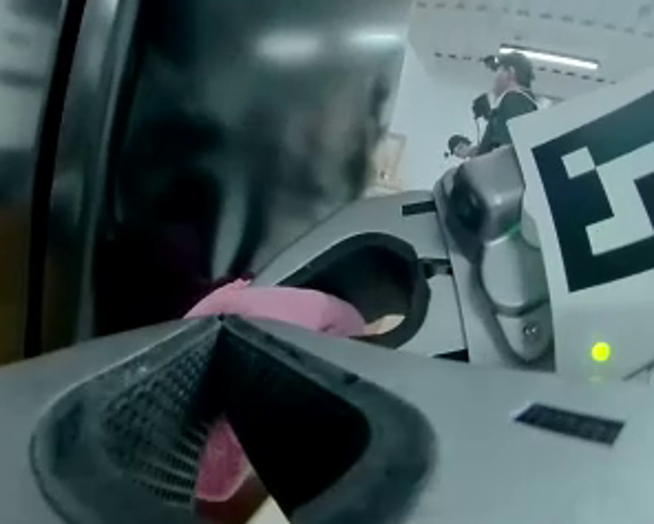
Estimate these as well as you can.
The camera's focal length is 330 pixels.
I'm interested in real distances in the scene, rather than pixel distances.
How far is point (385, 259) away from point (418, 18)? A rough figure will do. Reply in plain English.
A straight line from point (385, 259) to point (418, 18) would be 492 cm long.
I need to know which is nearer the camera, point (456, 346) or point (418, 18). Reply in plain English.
Checking point (456, 346) against point (418, 18), the one with less depth is point (456, 346).
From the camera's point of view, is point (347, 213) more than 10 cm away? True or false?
True
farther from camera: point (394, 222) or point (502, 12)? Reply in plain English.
Seen from the camera, of point (394, 222) and point (502, 12) the further one is point (502, 12).
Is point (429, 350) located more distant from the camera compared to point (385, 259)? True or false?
False
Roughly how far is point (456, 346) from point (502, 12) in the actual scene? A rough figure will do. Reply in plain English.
The distance from point (456, 346) to point (502, 12) is 461 cm.
